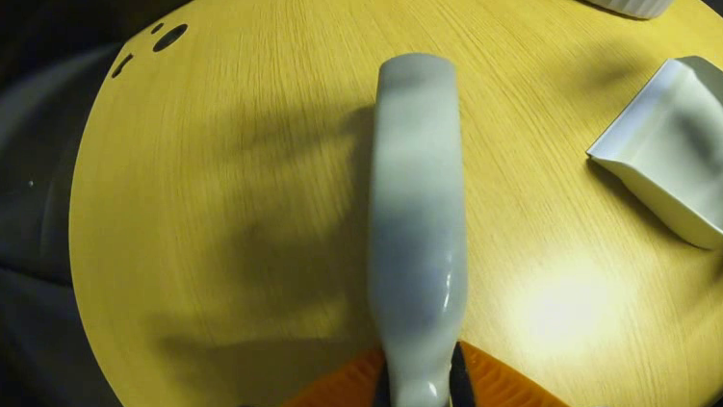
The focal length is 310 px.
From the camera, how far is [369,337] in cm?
10.6

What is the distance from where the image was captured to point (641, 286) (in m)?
0.086

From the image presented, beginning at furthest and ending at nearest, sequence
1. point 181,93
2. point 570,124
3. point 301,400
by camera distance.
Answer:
1. point 181,93
2. point 570,124
3. point 301,400

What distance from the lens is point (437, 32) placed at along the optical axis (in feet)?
0.470

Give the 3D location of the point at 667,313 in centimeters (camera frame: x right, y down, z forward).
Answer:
(13.4, 5.8, 7.7)

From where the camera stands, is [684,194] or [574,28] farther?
[574,28]

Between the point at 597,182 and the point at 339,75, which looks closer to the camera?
the point at 597,182

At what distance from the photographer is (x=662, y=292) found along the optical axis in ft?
0.267

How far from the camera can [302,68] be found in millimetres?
150

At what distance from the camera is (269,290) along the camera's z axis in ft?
0.388

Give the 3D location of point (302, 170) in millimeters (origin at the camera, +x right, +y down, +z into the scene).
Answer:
(-26, -16, 131)

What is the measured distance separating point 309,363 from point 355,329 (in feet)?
0.086

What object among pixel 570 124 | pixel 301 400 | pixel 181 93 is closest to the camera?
pixel 301 400

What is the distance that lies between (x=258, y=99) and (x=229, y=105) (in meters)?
0.019

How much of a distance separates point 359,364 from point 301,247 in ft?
0.183

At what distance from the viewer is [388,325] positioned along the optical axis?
9.1 cm

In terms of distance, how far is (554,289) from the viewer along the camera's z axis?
0.096 meters

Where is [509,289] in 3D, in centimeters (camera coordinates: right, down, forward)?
(5.4, 3.7, 10.1)

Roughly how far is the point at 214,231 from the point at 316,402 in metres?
0.093

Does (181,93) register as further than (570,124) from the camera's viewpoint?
Yes

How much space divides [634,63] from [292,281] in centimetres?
23.9

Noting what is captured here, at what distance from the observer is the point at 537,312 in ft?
0.313

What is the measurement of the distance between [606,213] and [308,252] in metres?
0.126
